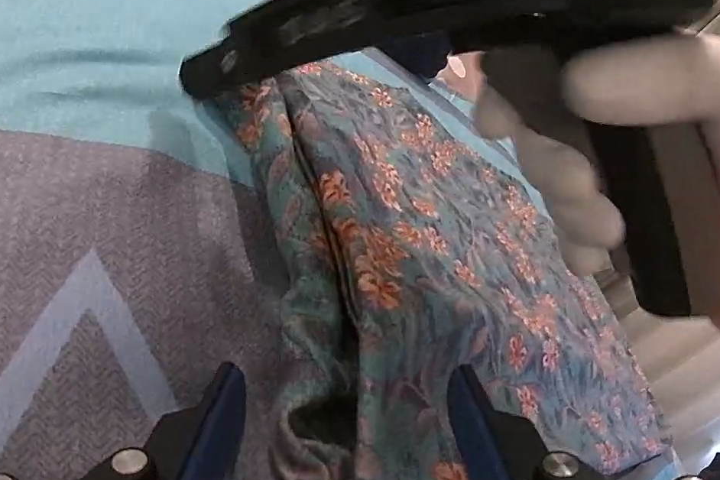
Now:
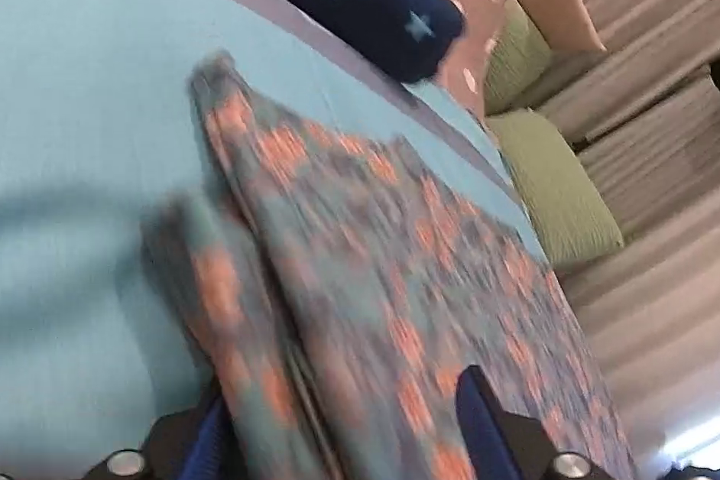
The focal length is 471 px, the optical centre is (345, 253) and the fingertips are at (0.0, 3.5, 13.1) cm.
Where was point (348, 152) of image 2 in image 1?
[354, 81]
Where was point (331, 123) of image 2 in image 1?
[345, 69]
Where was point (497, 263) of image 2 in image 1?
[497, 195]
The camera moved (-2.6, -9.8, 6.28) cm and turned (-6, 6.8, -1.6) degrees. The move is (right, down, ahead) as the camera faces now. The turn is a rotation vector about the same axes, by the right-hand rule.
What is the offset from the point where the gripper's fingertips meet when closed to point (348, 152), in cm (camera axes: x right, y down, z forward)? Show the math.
In image 1: (354, 81)
Lens distortion: small
Corrected for the turn = (354, 81) rotated by (6, -6.8, 1.6) degrees = (303, 21)
Shift in y = 21 − 152 = -131 px
Pixels from centre = 21 − 253 = -232 px
Depth = (focal length × move down − pixels from centre × move ahead) ÷ shift = (471 × (-9.8) − (-232) × 6.28) ÷ (-131) = (-4615.8 − (-1456.96)) ÷ (-131) = -3158.84 ÷ (-131) = 24.1 cm
Right of the camera = (x − centre x) × depth ÷ focal length = (348 − 345) × 24.1 ÷ 471 = 0.2 cm
Down from the camera = (y − centre y) × depth ÷ focal length = (152 − 253) × 24.1 ÷ 471 = -5.2 cm
Offset = (right, down, depth) − fingertips = (0.2, -5.2, 24.1) − (0.0, 3.5, 13.1) = (0.2, -8.7, 11.0) cm
Is that point where the fingertips would close? no
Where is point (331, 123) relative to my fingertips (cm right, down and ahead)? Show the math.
In image 1: (345, 69)
Lens distortion: too large to triangulate
Estimated depth ≈ 24.6 cm
Right of the camera ≈ -0.8 cm
Down from the camera ≈ -7.0 cm
Offset = (right, down, depth) − fingertips = (-0.8, -7.0, 24.6) − (0.0, 3.5, 13.1) = (-0.8, -10.5, 11.5) cm
Is that point where the fingertips would close? no
